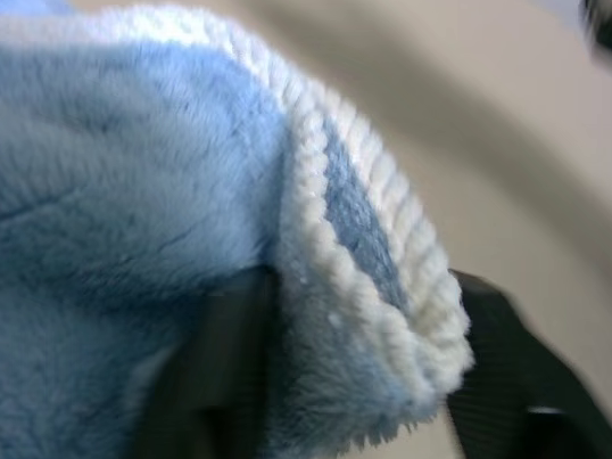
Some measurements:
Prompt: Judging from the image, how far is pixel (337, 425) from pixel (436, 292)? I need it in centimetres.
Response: 2.5 cm.

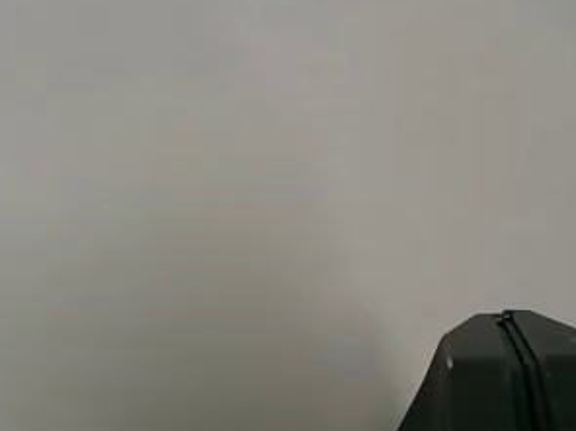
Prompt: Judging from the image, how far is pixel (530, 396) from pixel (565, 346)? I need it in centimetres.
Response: 0.8 cm.

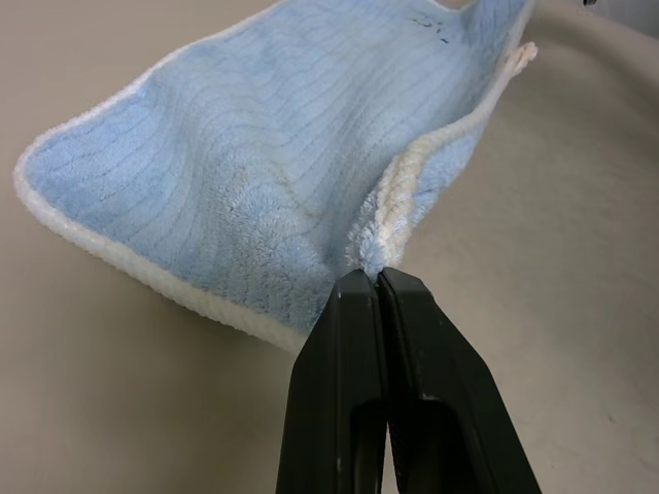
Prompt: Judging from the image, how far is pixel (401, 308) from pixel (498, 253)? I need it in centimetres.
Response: 13.7 cm.

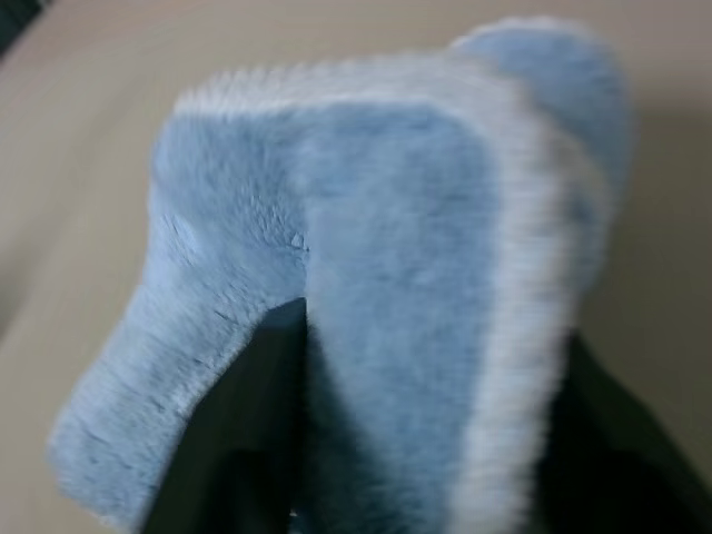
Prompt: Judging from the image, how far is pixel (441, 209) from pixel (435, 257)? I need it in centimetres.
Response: 0.7 cm.

